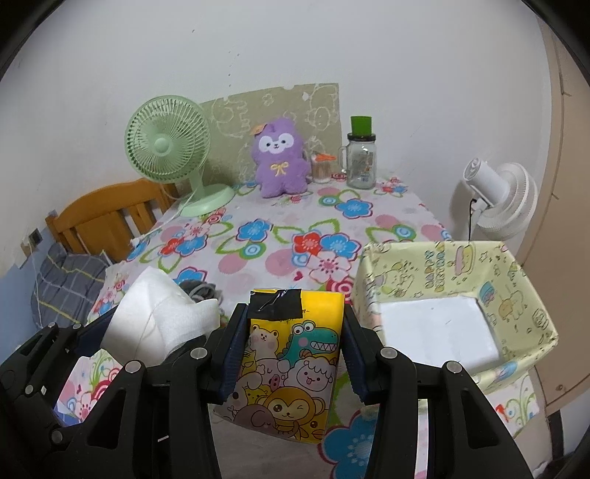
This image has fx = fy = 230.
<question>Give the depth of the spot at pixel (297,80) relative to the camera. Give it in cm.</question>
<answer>Approximately 50.0 cm.</answer>
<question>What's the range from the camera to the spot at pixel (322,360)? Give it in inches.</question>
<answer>Approximately 3.5 in.</answer>
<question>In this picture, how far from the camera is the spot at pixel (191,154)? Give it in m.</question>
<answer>Approximately 0.434 m.</answer>
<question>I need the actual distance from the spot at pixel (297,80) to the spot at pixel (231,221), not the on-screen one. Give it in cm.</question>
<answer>Approximately 43.5 cm.</answer>
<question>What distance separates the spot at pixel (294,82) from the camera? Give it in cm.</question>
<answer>Approximately 50.3 cm.</answer>
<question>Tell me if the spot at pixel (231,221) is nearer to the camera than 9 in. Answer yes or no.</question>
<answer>No.</answer>
